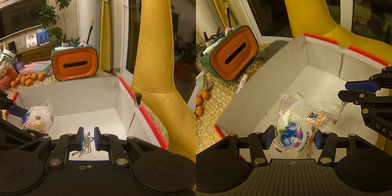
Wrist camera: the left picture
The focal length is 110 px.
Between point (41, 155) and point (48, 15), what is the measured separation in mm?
1767

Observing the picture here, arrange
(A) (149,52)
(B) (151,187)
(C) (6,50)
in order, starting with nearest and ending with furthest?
1. (B) (151,187)
2. (A) (149,52)
3. (C) (6,50)

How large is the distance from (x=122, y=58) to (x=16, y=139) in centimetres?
159.7

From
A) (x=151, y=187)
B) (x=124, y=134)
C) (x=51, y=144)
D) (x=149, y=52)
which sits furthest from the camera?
(x=149, y=52)

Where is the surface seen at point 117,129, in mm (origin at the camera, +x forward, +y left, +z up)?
(285, -52, -82)

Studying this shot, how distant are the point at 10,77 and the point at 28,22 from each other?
1.502 metres

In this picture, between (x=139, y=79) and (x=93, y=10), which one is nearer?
(x=139, y=79)

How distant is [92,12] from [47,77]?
1.277 meters

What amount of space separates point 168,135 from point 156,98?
15.2 centimetres

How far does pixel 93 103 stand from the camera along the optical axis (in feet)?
1.050

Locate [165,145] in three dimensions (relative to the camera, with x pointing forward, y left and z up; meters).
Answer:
(0.129, -0.097, -0.066)

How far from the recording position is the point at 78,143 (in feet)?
0.283

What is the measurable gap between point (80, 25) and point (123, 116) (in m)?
1.592

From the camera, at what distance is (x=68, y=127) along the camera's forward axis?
289 mm

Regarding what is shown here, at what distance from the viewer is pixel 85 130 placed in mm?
283

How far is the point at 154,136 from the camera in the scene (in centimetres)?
15.2

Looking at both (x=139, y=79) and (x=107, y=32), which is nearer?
(x=139, y=79)

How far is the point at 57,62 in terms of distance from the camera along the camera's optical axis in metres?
0.401

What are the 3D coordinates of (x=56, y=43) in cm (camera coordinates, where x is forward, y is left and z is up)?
(146.7, 60.9, 82.9)

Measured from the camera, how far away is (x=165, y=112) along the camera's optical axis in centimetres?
36.1

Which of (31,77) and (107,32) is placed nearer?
(31,77)

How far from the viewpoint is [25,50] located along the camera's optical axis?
4.433ft

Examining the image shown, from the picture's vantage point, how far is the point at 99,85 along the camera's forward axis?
0.288 meters
